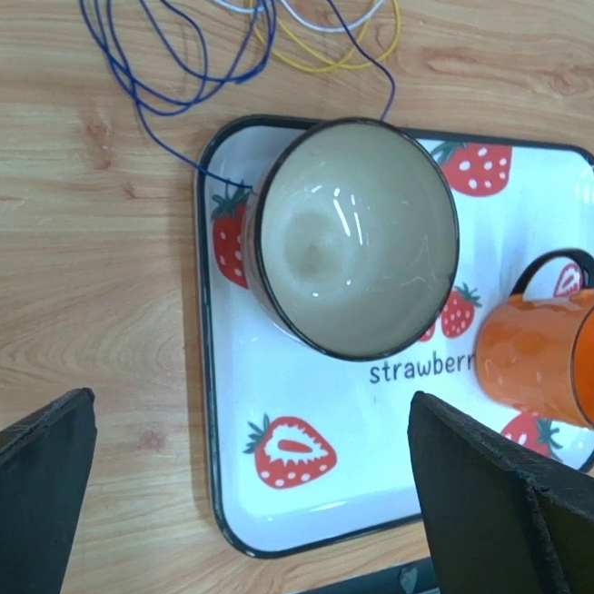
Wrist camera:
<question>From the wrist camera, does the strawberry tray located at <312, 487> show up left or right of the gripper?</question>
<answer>Right</answer>
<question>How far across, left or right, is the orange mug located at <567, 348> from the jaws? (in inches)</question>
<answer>Right 7.6 in</answer>
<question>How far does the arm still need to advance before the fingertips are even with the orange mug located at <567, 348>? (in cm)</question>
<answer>Approx. 14.7 cm</answer>
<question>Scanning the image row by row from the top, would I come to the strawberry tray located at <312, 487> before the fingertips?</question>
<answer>No</answer>
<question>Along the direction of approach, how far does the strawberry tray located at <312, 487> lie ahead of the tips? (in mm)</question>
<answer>Approx. 89 mm</answer>
